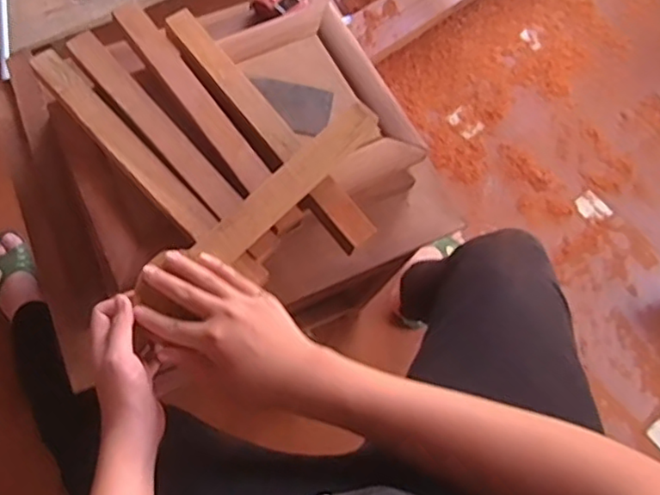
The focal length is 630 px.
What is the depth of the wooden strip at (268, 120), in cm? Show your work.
Edge pixels: (176, 11), (374, 232)
Physical size: about 31.9 cm
Apparent size = sqrt((374 - 176)^2 + (232 - 11)^2) = 297 px
Distance from the camera = focal length * physical size / apparent size = 630 * 31.9 / 297 = 67.7 cm
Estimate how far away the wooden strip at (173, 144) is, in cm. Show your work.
Edge pixels: (73, 38), (272, 251)
Physical size: about 31.0 cm
Apparent size = sqrt((272 - 73)^2 + (251 - 38)^2) = 291 px
Distance from the camera = focal length * physical size / apparent size = 630 * 31.0 / 291 = 67.1 cm
